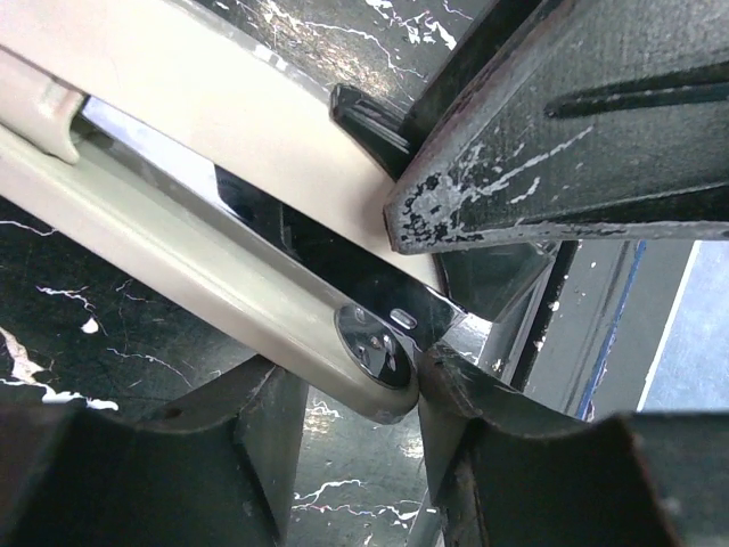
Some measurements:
<question>Not the pixel distance, the real one: how far is the spot at pixel (375, 499) from the spot at pixel (350, 113) (cm)?</question>
<answer>22.5 centimetres.</answer>
<question>How much more distant from the viewpoint is the spot at pixel (418, 459) than the spot at pixel (350, 113) (cm)?</question>
<answer>17.6 centimetres.</answer>
<question>If I'm looking through this camera, how far away is the spot at pixel (375, 499) (cm)?</question>
<answer>24.4 centimetres.</answer>
